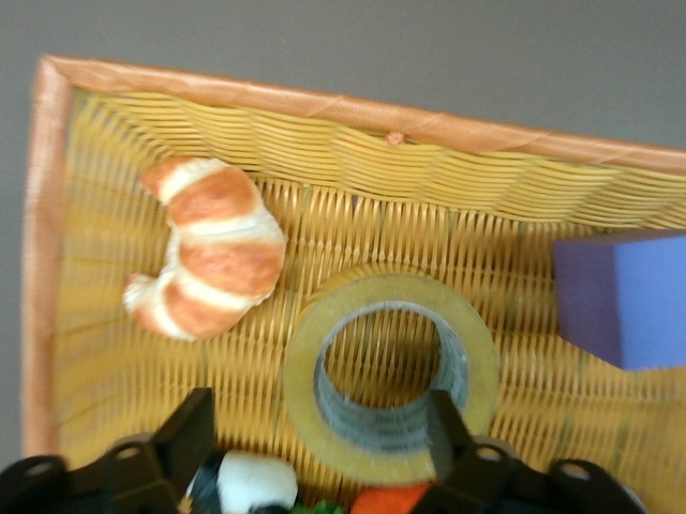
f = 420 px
Work out how far point [485, 364] is from the camera's viewpoint. No need to be exact. Point [485, 364] sits about 8 inches away.
Length of the straight line joining point [265, 414] and point [384, 134]? No need to be exact. About 7 inches, straight-line.
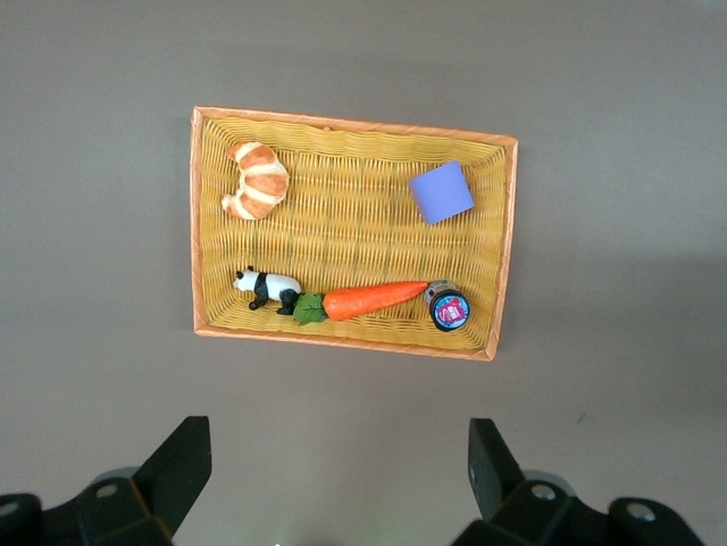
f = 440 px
Work out how far point [205, 145] is from the camera's viewpoint. No need to be exact. Point [205, 145] sits about 21 inches away.
Length of the straight line joining point [205, 145] and point [30, 416]? No need to be exact. About 20 inches, straight-line.
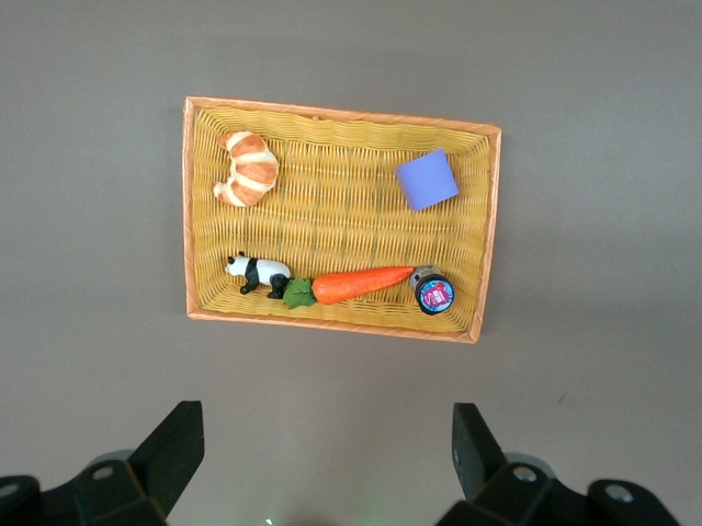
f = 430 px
Work out how far point [249, 170] is from the camera's viewpoint. No need to be exact. Point [249, 170] sits about 22 inches away.
Length of the straight line joining point [381, 377] and point [225, 446]? No need to be exact. About 11 inches, straight-line.
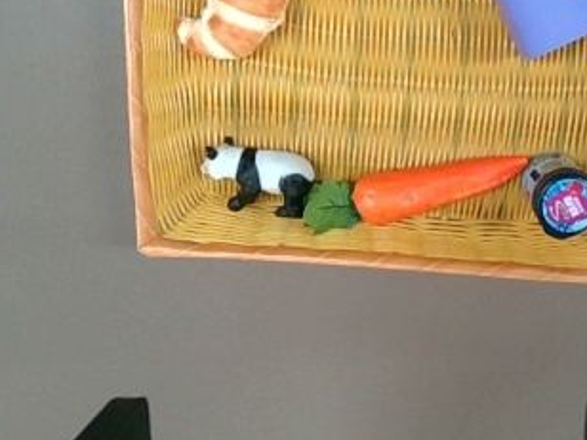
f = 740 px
Work out how far point [452, 330] is from the camera's viewpoint. No need to be exact. Point [452, 330] sits about 25 inches away.
Length of the straight line joining point [227, 368] and point [568, 48]? No need to be exact. About 16 inches, straight-line.
